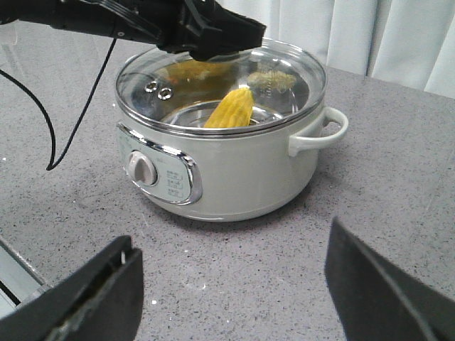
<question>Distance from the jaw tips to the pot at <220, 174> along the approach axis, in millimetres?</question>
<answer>217 mm</answer>
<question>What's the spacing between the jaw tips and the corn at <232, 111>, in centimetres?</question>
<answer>33.6 cm</answer>
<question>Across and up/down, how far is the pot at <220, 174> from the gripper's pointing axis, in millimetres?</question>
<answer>9 mm to the left, 60 mm down</answer>
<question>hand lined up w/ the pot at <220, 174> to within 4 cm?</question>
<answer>no</answer>
